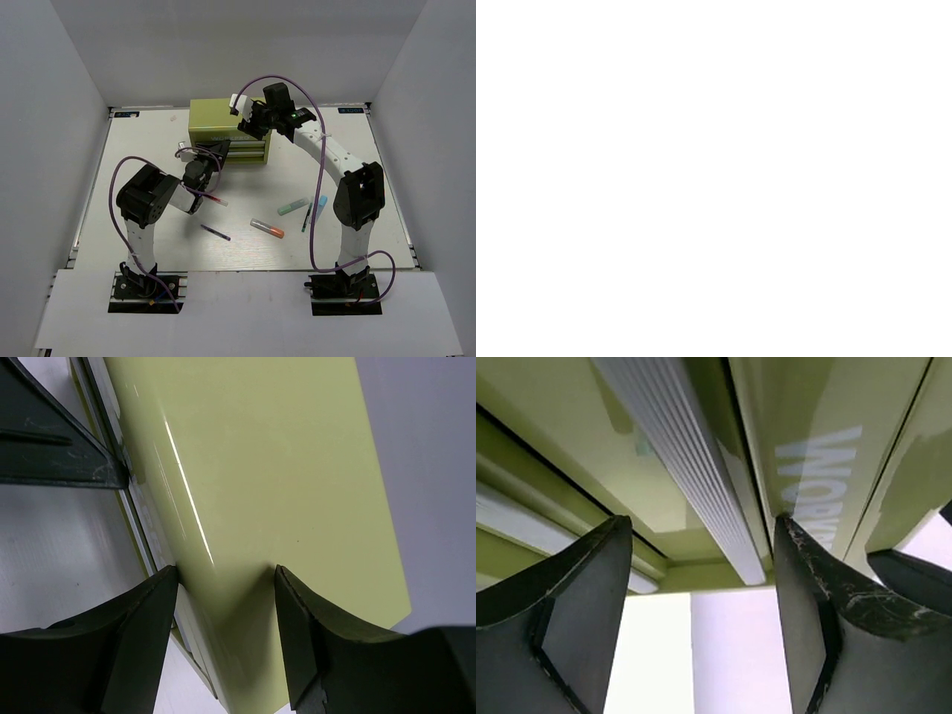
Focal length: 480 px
Seen from the camera, the ribbed pale drawer rail at x=630, y=358 lies at a depth of 7 centimetres.
